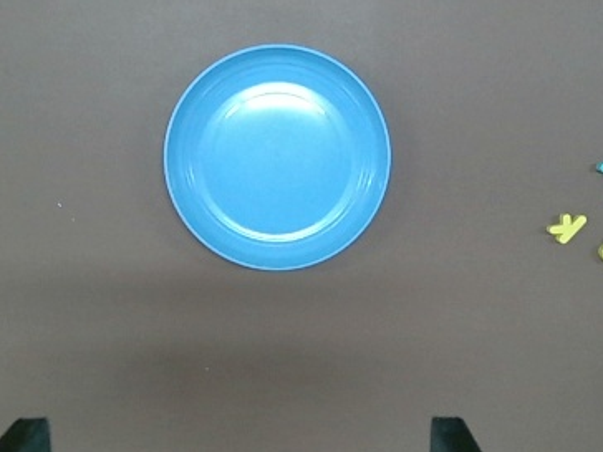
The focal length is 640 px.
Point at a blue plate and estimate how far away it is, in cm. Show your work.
Location: (275, 144)
Edges: (164, 157), (390, 157)
Size in pixels = 390 - 164 = 226 px
Real size: about 19.7 cm
Distance from the camera = focal length * real size / size in pixels = 640 * 19.7 / 226 = 55.8 cm
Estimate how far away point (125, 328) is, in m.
0.591
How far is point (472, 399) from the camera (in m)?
0.619
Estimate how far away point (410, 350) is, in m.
0.610
